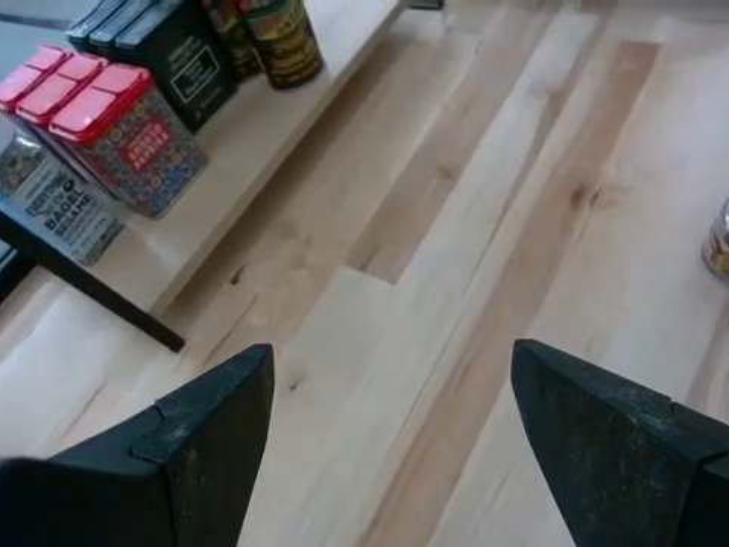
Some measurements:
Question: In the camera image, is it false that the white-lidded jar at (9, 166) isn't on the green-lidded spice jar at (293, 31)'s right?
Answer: no

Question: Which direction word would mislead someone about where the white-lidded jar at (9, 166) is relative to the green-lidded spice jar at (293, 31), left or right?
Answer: right

